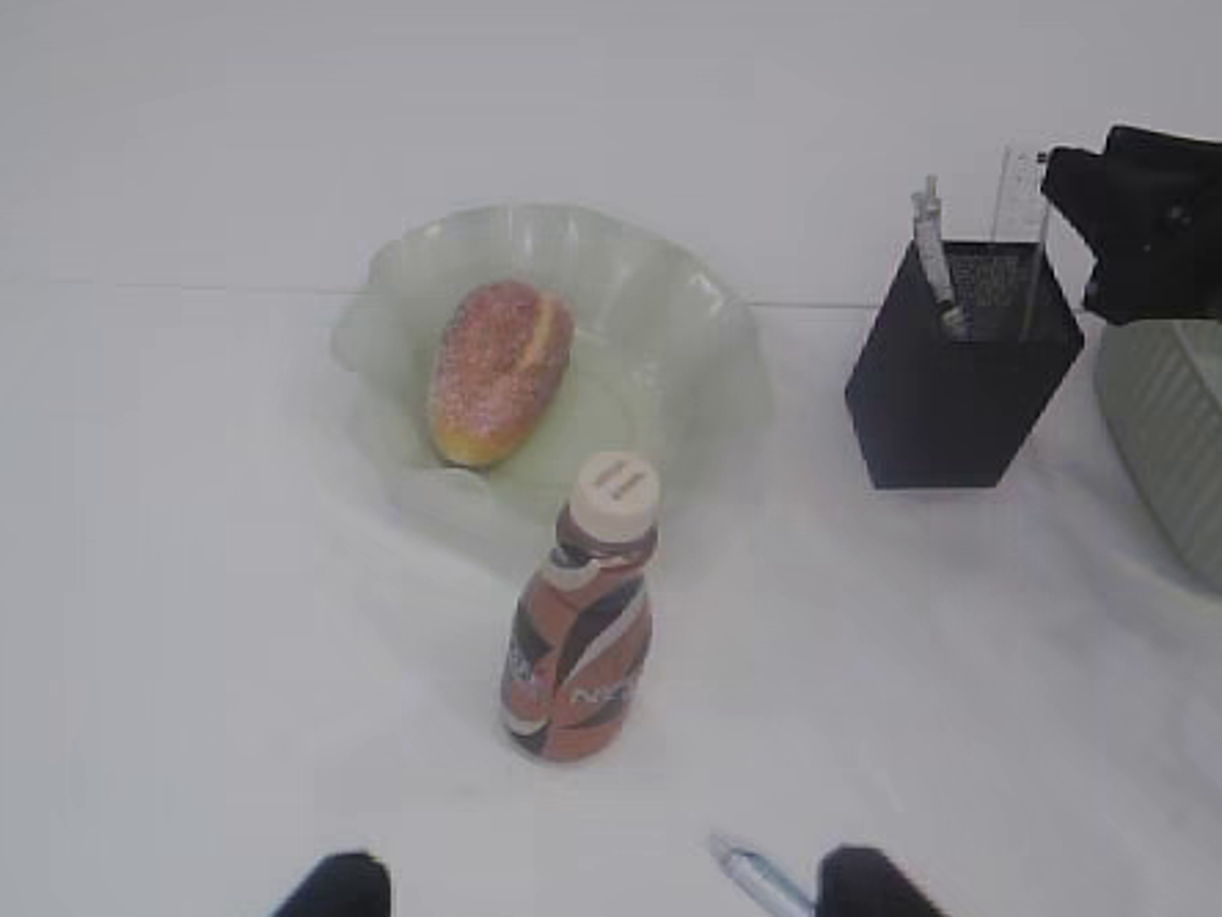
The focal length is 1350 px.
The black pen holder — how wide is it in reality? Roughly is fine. Close to 4 in.
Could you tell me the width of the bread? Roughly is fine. Around 2 in, I'd say.
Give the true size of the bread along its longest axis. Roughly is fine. It measures roughly 4 in.
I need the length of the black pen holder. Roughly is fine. Roughly 5 in.
